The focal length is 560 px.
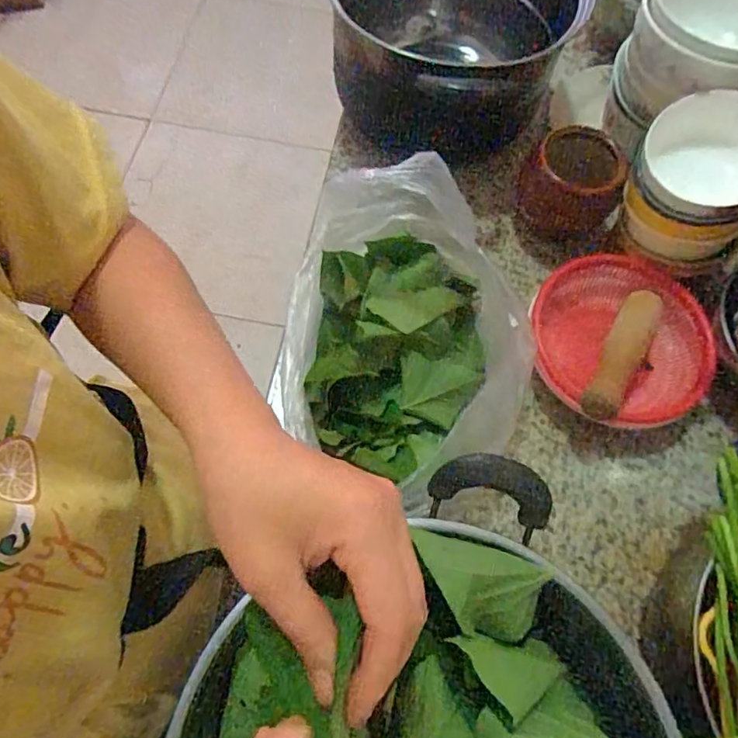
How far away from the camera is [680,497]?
0.555 metres

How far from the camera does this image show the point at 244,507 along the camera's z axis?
0.228 metres

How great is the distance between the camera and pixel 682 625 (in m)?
0.446

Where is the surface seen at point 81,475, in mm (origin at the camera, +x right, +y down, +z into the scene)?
(-141, 52, 273)

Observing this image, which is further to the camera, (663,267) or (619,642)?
(663,267)

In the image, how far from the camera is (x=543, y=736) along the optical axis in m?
0.375

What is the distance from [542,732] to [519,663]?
0.140ft

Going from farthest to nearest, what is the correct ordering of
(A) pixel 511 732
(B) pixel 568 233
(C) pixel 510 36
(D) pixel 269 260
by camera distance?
(D) pixel 269 260 → (C) pixel 510 36 → (B) pixel 568 233 → (A) pixel 511 732

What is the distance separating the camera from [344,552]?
0.209m

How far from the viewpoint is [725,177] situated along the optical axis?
1.706 feet

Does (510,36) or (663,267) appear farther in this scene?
(510,36)

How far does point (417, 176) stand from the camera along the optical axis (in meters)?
0.443

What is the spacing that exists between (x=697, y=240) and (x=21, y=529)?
24.00 inches

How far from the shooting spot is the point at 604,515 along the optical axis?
0.545 m

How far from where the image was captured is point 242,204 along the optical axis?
77.67 inches

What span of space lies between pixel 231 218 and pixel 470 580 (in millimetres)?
1821

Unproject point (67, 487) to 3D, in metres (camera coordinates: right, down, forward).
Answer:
(-0.141, 0.055, 0.260)

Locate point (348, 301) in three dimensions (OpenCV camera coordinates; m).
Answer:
(-0.020, -0.064, 0.529)

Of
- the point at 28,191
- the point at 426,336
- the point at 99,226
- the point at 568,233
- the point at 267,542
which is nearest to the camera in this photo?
the point at 267,542

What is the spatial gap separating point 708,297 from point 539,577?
346mm

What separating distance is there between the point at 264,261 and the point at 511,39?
4.460 ft

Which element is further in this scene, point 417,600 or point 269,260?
point 269,260

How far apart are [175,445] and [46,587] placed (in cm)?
20.1
